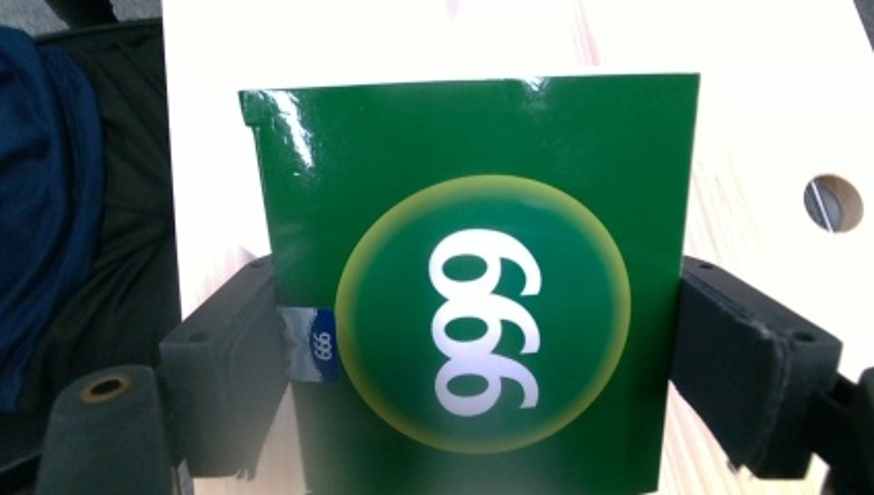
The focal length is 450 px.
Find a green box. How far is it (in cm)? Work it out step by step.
Pixel: (475, 201)
Opposite edges: (276, 286), (676, 283)
Apparent span = √((676 - 276)² + (286 - 283)²) = 400 px
True span ≈ 7.3 cm
Distance from the camera = focal length · true span / apparent span = 450 · 7.3 / 400 = 8.2 cm
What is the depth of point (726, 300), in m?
0.073
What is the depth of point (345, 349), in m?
0.083
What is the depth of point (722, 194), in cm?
35.3
